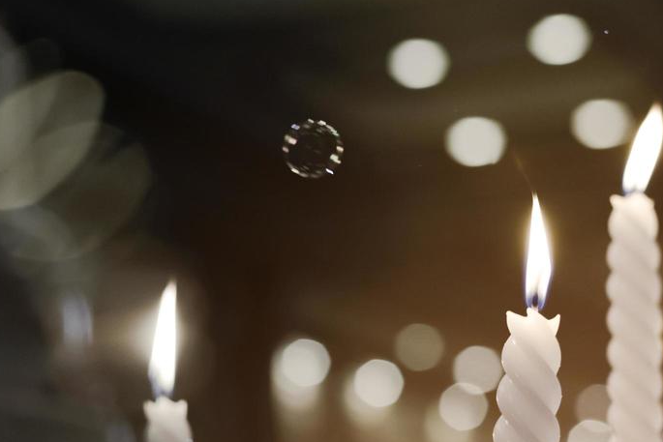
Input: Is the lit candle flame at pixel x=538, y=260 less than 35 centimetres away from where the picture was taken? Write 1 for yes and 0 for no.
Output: 1
